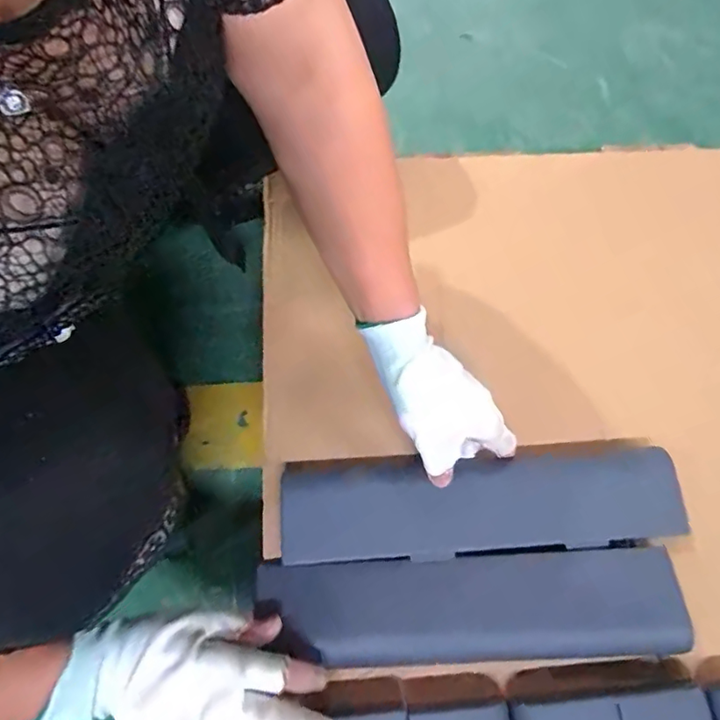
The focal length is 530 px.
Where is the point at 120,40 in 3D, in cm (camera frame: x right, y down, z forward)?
(-8.7, -11.7, 19.4)

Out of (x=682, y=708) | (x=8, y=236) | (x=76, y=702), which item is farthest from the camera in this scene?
(x=682, y=708)

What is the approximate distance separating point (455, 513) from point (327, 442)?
124 mm

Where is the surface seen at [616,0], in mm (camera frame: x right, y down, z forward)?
(423, -594, 866)

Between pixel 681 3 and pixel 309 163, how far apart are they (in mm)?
900

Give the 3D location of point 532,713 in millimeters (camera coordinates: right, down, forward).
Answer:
(124, 254, 375)

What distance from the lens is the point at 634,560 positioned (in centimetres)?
40.8

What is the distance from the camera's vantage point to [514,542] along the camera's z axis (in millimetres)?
424

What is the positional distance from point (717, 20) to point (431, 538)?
3.139ft

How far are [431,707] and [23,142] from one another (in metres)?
0.42

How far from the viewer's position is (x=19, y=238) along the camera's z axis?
0.20 metres

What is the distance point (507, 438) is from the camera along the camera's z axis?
1.385 feet

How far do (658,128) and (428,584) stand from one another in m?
0.75

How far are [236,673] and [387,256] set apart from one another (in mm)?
292

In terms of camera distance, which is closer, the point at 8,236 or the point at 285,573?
the point at 8,236

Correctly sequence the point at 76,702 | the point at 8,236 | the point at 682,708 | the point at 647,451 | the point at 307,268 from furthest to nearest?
the point at 307,268 → the point at 647,451 → the point at 682,708 → the point at 76,702 → the point at 8,236

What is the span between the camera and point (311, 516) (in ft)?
1.38

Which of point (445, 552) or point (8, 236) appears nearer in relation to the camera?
point (8, 236)

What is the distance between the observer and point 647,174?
0.60m

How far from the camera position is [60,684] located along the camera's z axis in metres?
0.33

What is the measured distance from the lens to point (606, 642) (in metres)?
0.39

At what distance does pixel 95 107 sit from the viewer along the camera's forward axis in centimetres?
21.2
